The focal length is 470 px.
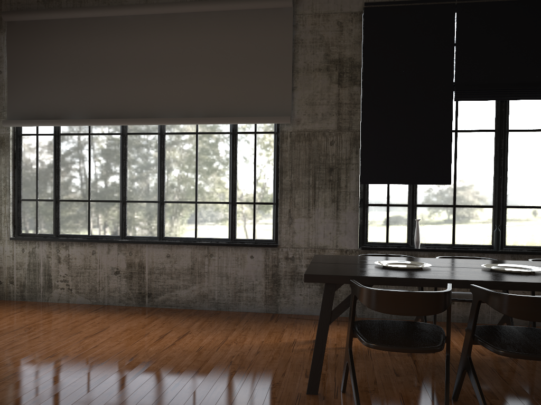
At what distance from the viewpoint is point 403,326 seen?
381 cm

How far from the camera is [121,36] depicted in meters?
6.99

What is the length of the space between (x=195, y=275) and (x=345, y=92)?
3423mm

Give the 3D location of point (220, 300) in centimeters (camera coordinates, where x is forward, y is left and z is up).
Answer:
(691, 74, -122)

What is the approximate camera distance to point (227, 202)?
6.96 m

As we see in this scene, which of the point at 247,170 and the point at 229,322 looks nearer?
the point at 229,322

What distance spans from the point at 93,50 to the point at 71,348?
4.47 m

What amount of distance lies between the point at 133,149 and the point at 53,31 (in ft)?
7.15

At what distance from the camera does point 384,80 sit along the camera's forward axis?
650 centimetres

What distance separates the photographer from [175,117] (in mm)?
6887

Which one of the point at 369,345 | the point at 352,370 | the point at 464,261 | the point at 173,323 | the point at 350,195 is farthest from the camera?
the point at 350,195

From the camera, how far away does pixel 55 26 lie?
7.15 metres

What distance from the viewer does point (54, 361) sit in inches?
181

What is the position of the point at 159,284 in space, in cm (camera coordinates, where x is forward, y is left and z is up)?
(704, 167, -101)

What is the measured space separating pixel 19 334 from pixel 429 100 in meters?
6.02

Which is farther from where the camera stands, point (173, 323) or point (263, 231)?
point (263, 231)

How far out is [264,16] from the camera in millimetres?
6665

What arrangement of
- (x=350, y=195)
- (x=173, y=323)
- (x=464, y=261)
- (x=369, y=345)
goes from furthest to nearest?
(x=350, y=195) → (x=173, y=323) → (x=464, y=261) → (x=369, y=345)

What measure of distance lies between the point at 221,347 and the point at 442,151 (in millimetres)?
3945

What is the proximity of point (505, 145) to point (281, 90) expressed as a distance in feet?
10.3

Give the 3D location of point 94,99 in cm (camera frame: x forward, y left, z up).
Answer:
(710, 266, 179)

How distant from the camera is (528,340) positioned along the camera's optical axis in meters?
3.49

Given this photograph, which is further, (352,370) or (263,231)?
(263,231)
